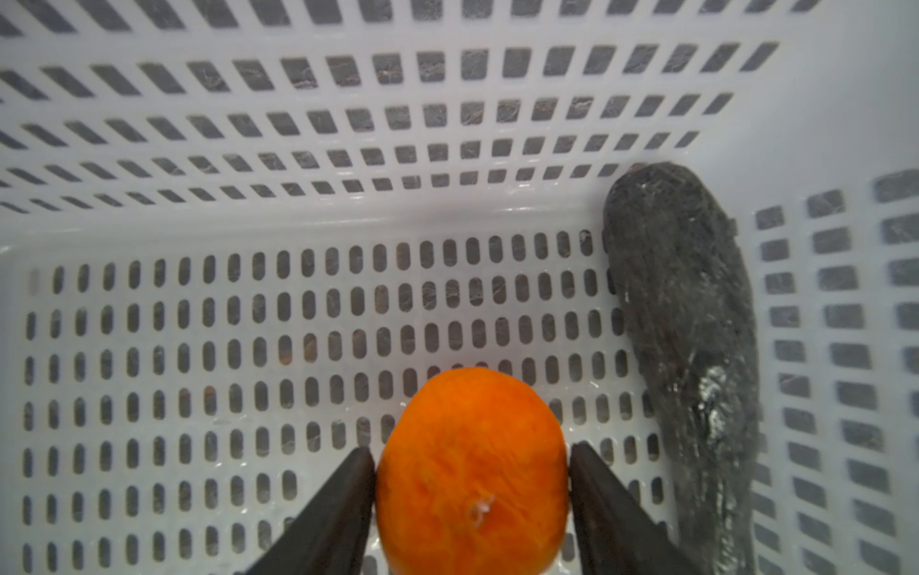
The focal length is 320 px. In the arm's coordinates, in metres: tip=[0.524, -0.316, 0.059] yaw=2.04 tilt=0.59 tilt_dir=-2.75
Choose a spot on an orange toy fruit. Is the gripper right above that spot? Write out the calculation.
Orange toy fruit: at (474, 465)
Going straight down, the gripper lands at: (462, 470)
Offset right in the image ~ 0.002 m
Offset up in the image ~ 0.008 m
Image right, in the arm's axes = (cos(yaw), sin(yaw)) = (cos(2.04), sin(2.04)) = (-0.452, 0.892)
Image up, in the arm's axes = (-sin(yaw), cos(yaw)) = (-0.892, -0.452)
Move = offset right * image right + offset up * image up = 0.002 * (-0.452, 0.892) + 0.008 * (-0.892, -0.452) = (-0.008, -0.002) m
Target = tip + move = (0.524, -0.316) + (-0.008, -0.002) = (0.516, -0.318) m
Length of the move = sqrt((-0.008)**2 + (-0.002)**2) = 0.008 m
Lined up (within 0.02 m)? 0.008 < 0.02, so yes
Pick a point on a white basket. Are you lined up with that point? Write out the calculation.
White basket: at (304, 190)
Going straight down, the gripper lands at: (462, 470)
Offset right in the image ~ -0.054 m
Offset up in the image ~ 0.082 m
Image right, in the arm's axes = (cos(yaw), sin(yaw)) = (cos(2.04), sin(2.04)) = (-0.452, 0.892)
Image up, in the arm's axes = (-sin(yaw), cos(yaw)) = (-0.892, -0.452)
Move = offset right * image right + offset up * image up = -0.054 * (-0.452, 0.892) + 0.082 * (-0.892, -0.452) = (-0.049, -0.085) m
Target = tip + move = (0.524, -0.316) + (-0.049, -0.085) = (0.475, -0.401) m
Length of the move = sqrt((-0.049)**2 + (-0.085)**2) = 0.098 m
Lined up (within 0.02 m)? 0.098 >= 0.02, so no
